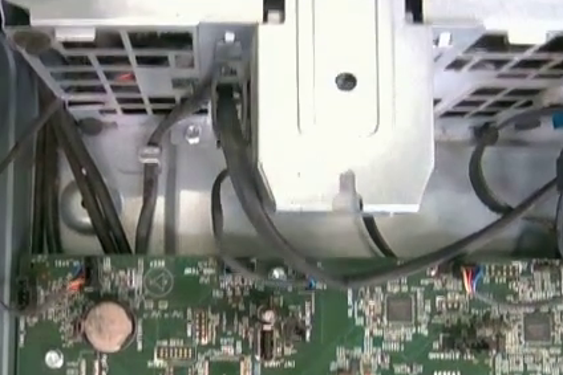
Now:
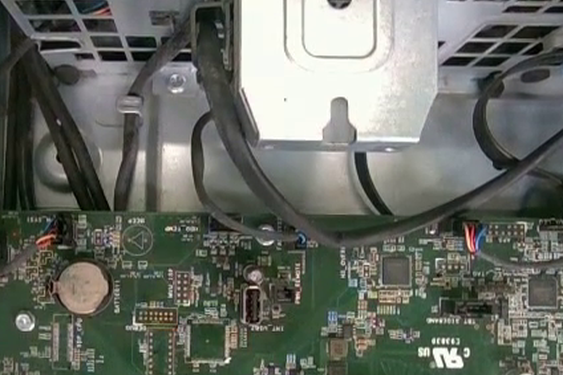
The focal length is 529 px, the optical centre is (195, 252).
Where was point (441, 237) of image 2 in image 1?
[441, 278]
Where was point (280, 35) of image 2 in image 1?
[294, 116]
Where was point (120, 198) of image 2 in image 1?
[141, 240]
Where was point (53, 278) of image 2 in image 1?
[81, 318]
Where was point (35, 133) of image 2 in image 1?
[61, 179]
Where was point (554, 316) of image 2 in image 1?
[548, 350]
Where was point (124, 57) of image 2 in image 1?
[144, 112]
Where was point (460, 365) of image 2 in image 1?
out of view
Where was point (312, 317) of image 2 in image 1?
[322, 353]
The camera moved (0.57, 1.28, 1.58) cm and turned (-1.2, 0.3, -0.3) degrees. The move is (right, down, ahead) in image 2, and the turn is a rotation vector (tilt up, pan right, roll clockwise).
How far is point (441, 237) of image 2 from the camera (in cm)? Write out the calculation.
Same point in image 1: (441, 278)
Lens distortion: small
Corrected for the turn = (441, 278) rotated by (1.2, -0.3, 0.3) degrees = (437, 268)
Parallax in y = 268 - 237 = 31 px
Pixels from centre = 268 - 252 = 16 px
Depth = (focal length · move down - pixels from centre · move ahead) / parallax = (529 · 1.28 - 16 · 1.58) / 31 = (677.12 - 25.28) / 31 = 651.84 / 31 = 21.0 cm
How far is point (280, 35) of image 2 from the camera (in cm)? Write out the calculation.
Same point in image 1: (294, 116)
Lens distortion: small
Corrected for the turn = (294, 116) rotated by (1.2, -0.3, 0.3) degrees = (292, 105)
Parallax in y = 105 - 35 = 70 px
Pixels from centre = 105 - 252 = -147 px
Depth = (focal length · move down - pixels from centre · move ahead) / parallax = (529 · 1.28 - (-147) · 1.58) / 70 = (677.12 - (-232.26)) / 70 = 909.38 / 70 = 13.0 cm
